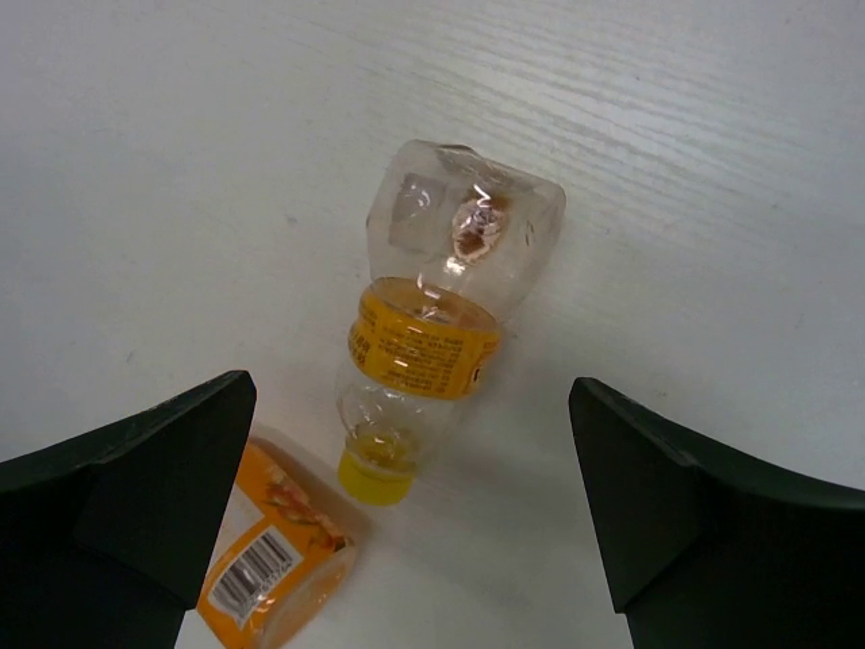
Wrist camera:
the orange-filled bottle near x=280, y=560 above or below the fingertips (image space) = Below.
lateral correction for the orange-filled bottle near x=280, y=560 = Left.
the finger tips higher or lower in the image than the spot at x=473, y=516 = Higher.
